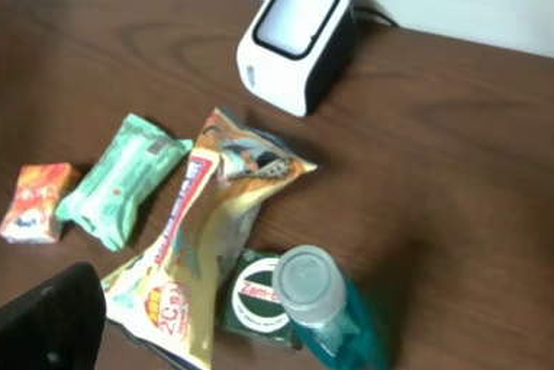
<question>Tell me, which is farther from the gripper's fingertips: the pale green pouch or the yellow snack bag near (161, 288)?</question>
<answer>The pale green pouch</answer>
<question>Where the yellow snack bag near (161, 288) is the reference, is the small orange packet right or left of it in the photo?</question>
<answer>Left</answer>
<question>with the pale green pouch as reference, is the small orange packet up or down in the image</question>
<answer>Down</answer>
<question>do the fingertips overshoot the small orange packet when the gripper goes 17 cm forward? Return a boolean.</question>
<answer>False</answer>
